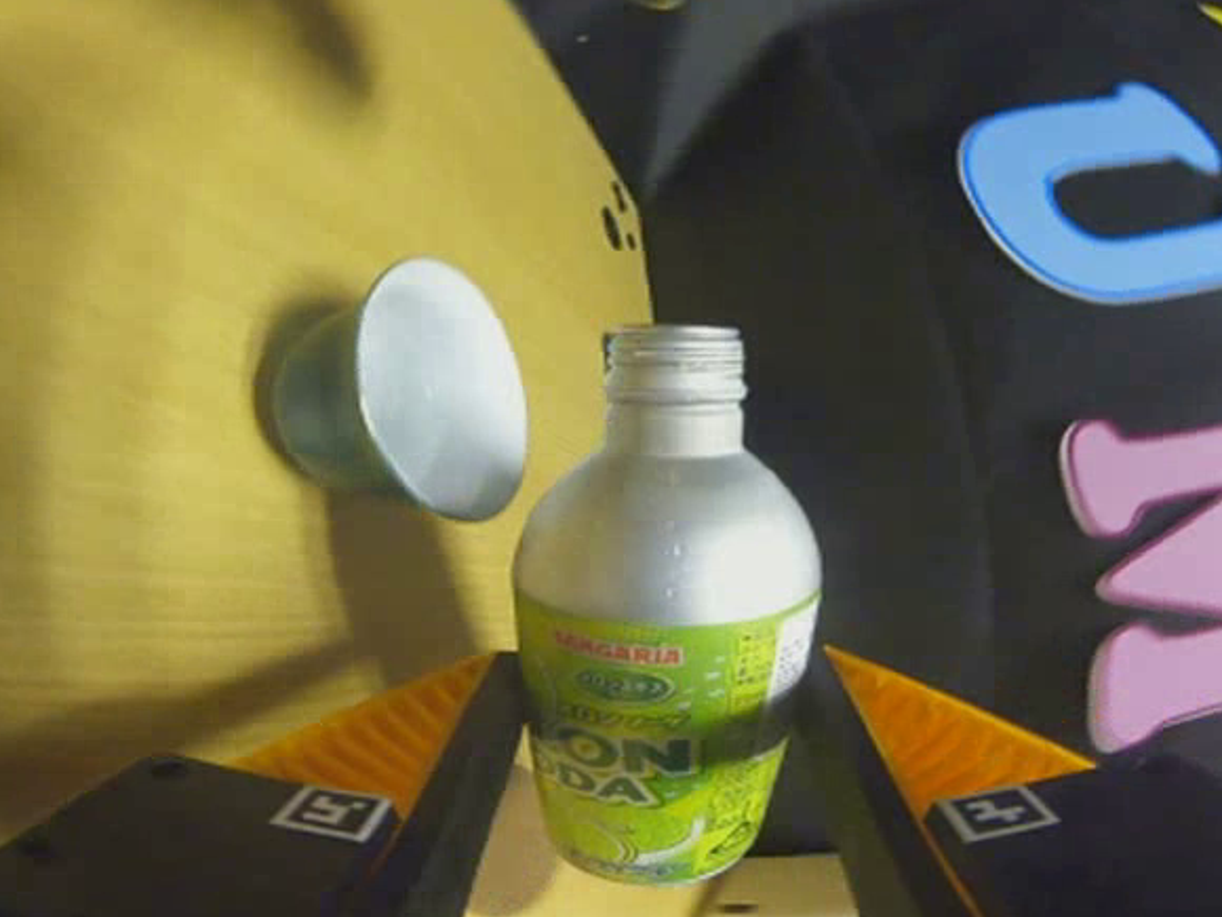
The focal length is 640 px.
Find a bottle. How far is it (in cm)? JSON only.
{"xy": [671, 568], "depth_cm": 11.1}
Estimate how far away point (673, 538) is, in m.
0.11
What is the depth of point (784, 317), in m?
0.61
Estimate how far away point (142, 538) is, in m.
0.10
